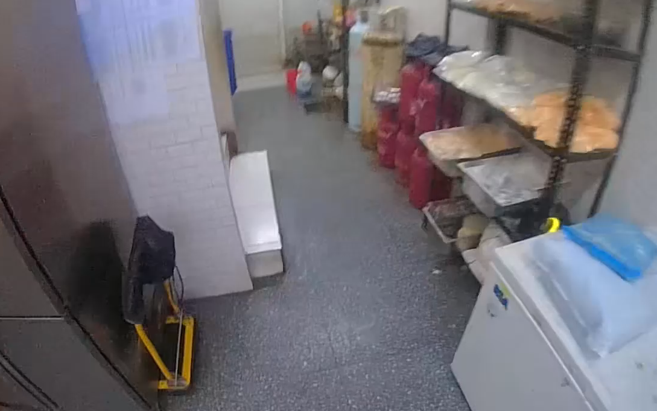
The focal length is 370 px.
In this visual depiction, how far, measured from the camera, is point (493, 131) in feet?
7.070

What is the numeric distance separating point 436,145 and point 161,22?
1443 mm

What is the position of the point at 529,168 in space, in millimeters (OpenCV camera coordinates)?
(1006, -182, 1665)

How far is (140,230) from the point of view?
132.8 centimetres

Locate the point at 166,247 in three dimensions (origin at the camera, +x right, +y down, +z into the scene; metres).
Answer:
(-0.667, 0.172, 1.419)

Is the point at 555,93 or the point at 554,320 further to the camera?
the point at 555,93

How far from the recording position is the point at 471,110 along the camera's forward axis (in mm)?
2144

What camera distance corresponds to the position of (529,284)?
988 mm

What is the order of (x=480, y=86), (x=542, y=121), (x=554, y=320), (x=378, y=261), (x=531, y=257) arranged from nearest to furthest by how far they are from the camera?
(x=554, y=320)
(x=531, y=257)
(x=542, y=121)
(x=480, y=86)
(x=378, y=261)

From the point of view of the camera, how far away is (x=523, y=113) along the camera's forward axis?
1.343m

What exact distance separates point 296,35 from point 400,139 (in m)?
3.012

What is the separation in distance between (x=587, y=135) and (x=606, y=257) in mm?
613

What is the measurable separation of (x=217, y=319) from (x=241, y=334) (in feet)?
0.523

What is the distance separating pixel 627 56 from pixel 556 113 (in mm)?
410

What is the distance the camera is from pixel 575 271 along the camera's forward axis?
2.755ft

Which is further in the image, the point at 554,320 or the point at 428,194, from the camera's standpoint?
the point at 428,194

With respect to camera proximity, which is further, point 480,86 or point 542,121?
point 480,86

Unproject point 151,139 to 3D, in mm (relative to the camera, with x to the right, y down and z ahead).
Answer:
(-721, -265, 1372)

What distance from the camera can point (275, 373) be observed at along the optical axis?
1.644 metres

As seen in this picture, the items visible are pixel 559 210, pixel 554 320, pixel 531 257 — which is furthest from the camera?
pixel 559 210

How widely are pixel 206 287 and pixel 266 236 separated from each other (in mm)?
583

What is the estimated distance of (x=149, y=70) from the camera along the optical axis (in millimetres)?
1261

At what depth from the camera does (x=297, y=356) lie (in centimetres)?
173.5
